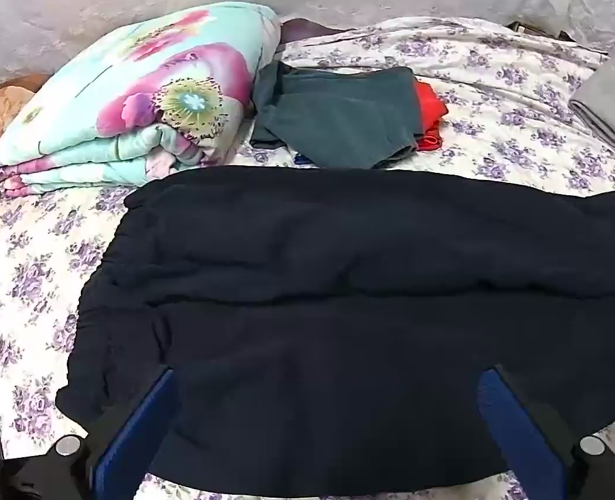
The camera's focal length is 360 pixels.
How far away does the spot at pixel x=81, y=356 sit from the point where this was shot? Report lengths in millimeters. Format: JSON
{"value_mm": 274}
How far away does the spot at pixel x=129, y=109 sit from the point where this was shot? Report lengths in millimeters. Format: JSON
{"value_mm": 366}
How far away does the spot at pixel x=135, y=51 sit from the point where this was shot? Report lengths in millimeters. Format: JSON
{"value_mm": 474}
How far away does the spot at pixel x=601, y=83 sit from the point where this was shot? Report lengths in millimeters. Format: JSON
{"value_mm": 467}
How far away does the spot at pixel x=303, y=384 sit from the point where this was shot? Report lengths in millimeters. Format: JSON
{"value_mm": 268}
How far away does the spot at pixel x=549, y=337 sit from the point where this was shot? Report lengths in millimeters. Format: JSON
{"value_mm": 275}
